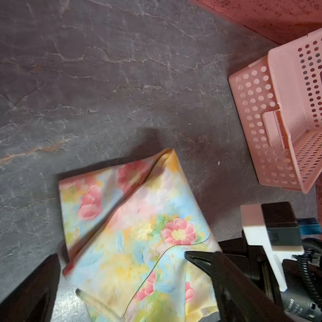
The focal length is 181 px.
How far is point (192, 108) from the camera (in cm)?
32.3
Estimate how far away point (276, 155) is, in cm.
35.1
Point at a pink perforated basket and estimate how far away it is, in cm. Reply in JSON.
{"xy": [291, 111], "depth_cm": 49.6}
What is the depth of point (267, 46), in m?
0.46
